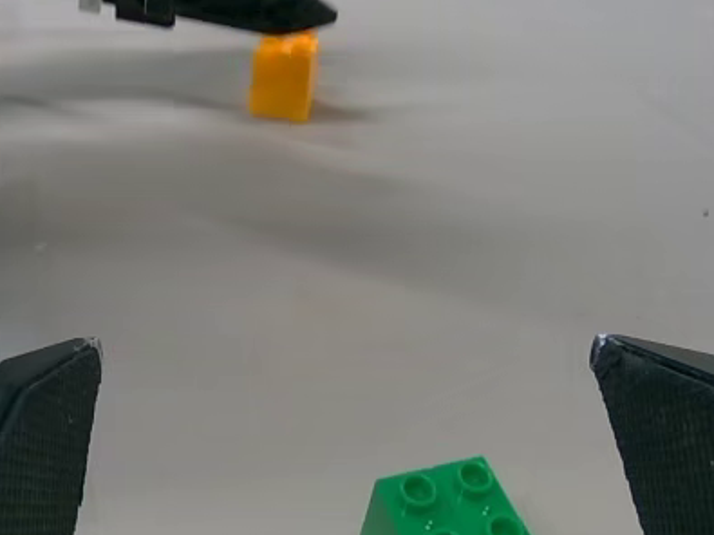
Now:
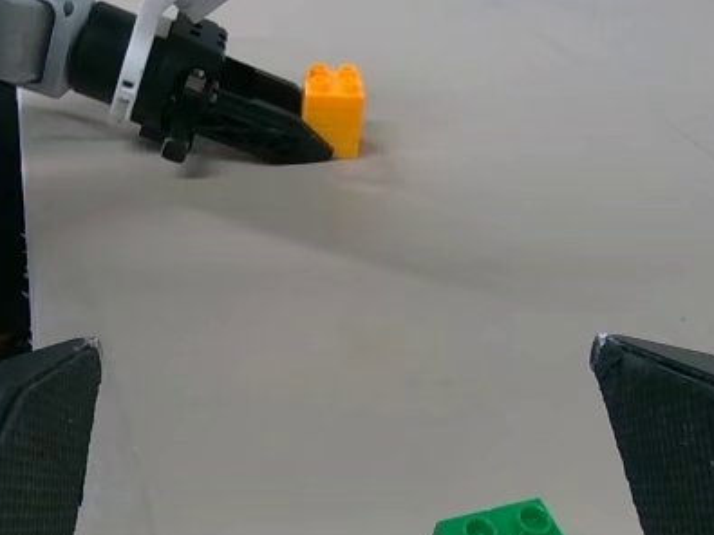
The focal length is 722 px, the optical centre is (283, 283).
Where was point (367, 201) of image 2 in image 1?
[329, 165]
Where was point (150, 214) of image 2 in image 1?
[105, 176]
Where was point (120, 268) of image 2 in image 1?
[70, 230]
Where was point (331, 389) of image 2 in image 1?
[282, 351]
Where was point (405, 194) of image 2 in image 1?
[368, 158]
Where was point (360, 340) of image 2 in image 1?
[314, 303]
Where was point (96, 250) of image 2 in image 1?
[47, 212]
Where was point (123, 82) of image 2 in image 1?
moved
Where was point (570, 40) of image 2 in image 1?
[544, 8]
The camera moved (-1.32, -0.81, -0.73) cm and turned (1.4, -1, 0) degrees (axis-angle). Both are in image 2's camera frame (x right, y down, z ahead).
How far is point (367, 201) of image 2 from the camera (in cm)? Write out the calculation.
In image 1: (329, 165)
Lens distortion: small
With the camera's turn undone = (329, 165) rotated by (-1.4, 1, 0) degrees = (341, 183)
Disparity in x = 341 - 367 = -26 px
Pixels from centre = 341 - 283 = 58 px
Depth = (focal length * move right - pixels from centre * move ahead) / disparity = (722 * (-1.32) - 58 * (-0.73)) / (-26) = (-953.04 - (-42.34)) / (-26) = -910.7 / (-26) = 35.0 cm
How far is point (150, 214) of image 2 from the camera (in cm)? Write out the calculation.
In image 1: (105, 176)
Lens distortion: small
With the camera's turn undone = (105, 176) rotated by (-1.4, 1, 0) degrees = (119, 194)
Disparity in x = 119 - 150 = -31 px
Pixels from centre = 119 - 283 = -164 px
Depth = (focal length * move right - pixels from centre * move ahead) / disparity = (722 * (-1.32) - (-164) * (-0.73)) / (-31) = (-953.04 - 119.72) / (-31) = -1072.76 / (-31) = 34.6 cm
